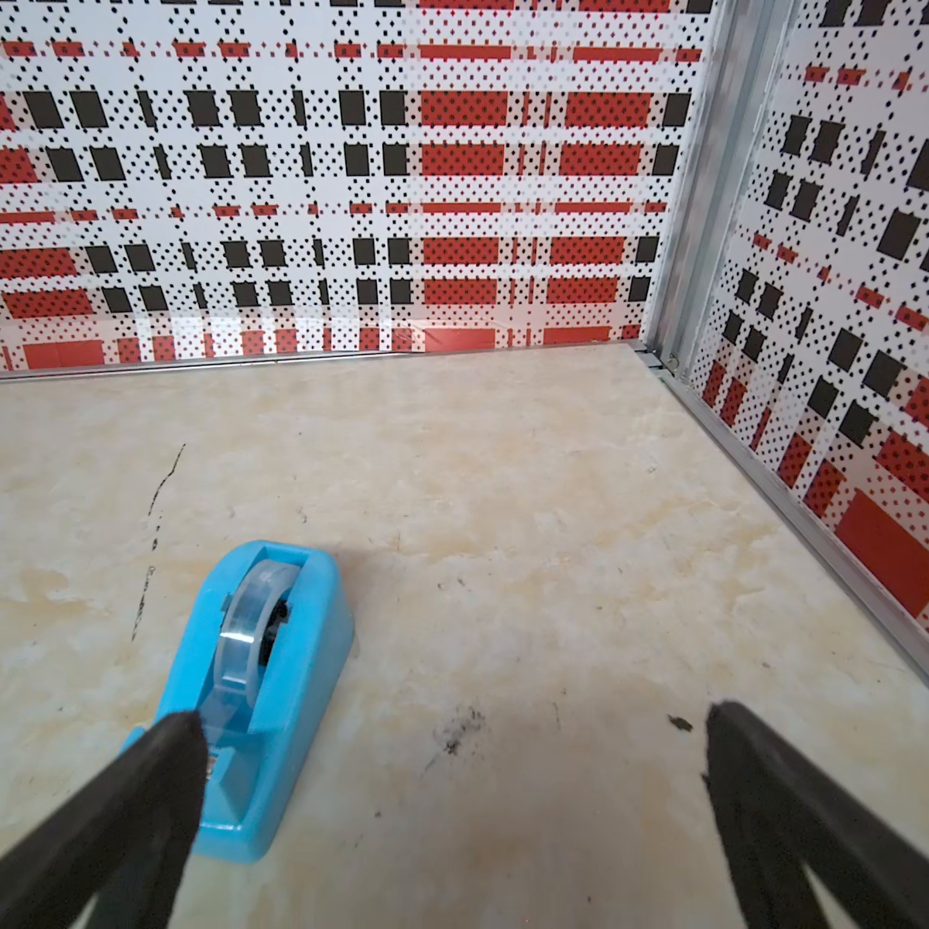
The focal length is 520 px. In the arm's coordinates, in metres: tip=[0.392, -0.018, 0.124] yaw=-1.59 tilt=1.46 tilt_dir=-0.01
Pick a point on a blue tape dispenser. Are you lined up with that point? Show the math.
Blue tape dispenser: at (269, 636)
Where the gripper would land if lowered straight down: below the image
Error right in the image ≈ -0.068 m
Error up in the image ≈ 0.079 m
Image right, in the arm's axes = (cos(yaw), sin(yaw)) = (cos(-1.59), sin(-1.59)) = (-0.019, -1.000)
Image up, in the arm's axes = (-sin(yaw), cos(yaw)) = (1.000, -0.019)
Move = error right × image right + error up × image up = -0.068 × (-0.019, -1.000) + 0.079 × (1.000, -0.019) = (0.080, 0.066) m
New position = tip + move = (0.392, -0.018) + (0.080, 0.066) = (0.472, 0.048) m
Length of the move = √(0.080² + 0.066²) = 0.104 m
Lined up (within 0.02 m)? 0.104 ≥ 0.02, so no
